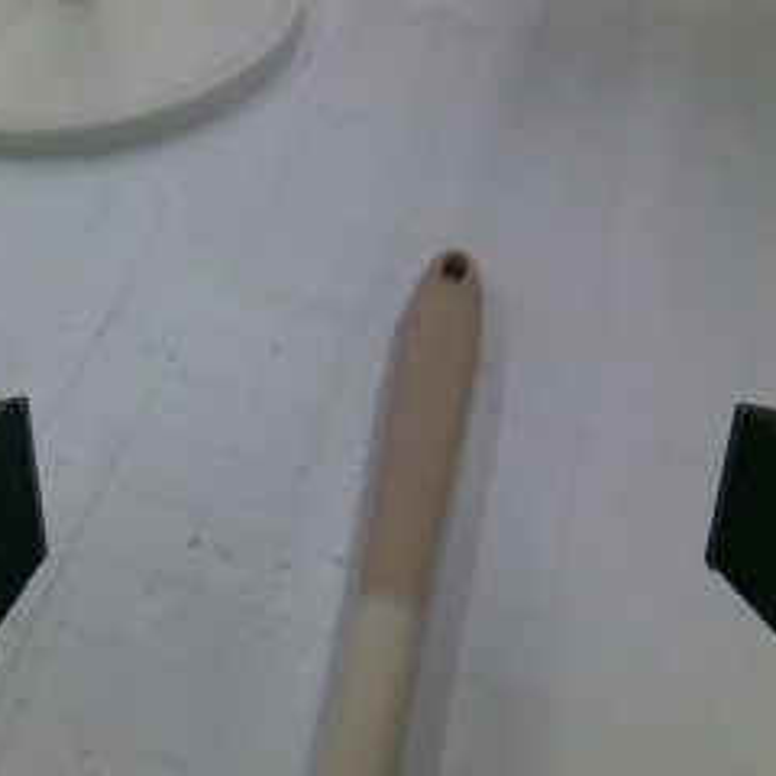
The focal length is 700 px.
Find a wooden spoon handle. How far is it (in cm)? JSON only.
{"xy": [438, 331], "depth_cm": 20.8}
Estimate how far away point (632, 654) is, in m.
0.174
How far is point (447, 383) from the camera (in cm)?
20.0
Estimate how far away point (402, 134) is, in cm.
28.0
